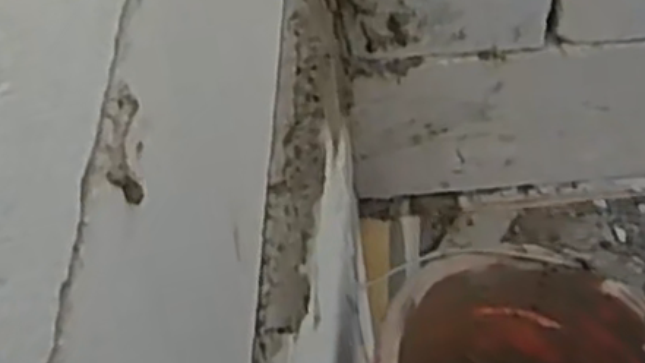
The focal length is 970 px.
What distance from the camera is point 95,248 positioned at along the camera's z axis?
0.256 metres

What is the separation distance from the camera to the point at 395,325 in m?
0.655

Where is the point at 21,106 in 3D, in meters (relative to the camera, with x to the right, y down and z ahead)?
(-0.065, -0.016, 0.221)

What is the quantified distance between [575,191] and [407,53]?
276 mm

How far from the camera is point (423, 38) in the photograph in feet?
2.420

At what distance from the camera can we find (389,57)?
2.464 ft

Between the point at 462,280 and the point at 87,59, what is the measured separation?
0.490 metres

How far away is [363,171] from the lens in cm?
87.6

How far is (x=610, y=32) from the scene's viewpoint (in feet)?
2.428

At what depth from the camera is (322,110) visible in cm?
57.4

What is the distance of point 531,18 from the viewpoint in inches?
28.54

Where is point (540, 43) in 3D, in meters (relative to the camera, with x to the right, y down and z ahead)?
(0.168, -0.107, 0.741)

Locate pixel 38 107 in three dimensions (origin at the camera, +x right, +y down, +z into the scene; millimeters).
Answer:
(-63, -16, 230)

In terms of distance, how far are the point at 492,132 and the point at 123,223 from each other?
605 millimetres

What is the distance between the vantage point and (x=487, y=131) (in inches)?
33.16
